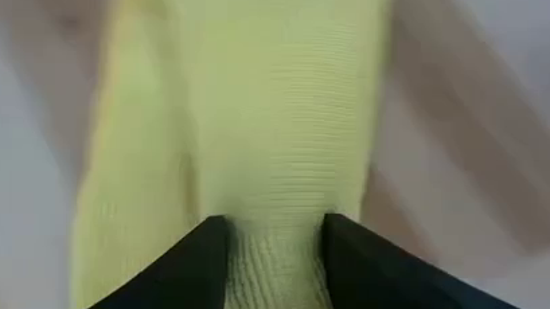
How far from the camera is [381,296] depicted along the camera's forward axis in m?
0.074

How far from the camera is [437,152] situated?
12.5cm

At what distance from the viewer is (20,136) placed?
138 mm

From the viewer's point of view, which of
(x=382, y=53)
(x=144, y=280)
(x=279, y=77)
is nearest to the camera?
(x=144, y=280)

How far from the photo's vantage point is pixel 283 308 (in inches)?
3.79

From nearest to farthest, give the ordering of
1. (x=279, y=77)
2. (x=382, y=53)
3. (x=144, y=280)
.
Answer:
(x=144, y=280)
(x=279, y=77)
(x=382, y=53)

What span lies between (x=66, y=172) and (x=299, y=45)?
0.085 metres

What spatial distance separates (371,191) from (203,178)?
49 millimetres

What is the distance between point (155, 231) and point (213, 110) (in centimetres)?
3.5

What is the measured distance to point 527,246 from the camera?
120 mm

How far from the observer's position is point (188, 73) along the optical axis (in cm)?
11.0

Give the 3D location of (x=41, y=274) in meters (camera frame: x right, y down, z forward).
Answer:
(-0.075, 0.039, 0.132)

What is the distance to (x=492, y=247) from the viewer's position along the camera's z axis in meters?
0.121

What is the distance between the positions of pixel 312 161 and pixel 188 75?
3.9cm

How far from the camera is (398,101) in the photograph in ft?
0.417

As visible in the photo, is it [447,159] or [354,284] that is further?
[447,159]

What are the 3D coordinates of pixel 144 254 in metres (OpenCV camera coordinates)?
(-0.033, 0.026, 0.108)

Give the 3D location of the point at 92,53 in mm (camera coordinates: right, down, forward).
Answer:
(-60, -33, 138)

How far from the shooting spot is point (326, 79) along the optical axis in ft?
0.346

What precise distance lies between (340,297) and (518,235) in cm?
5.8

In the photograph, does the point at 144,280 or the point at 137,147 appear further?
the point at 137,147
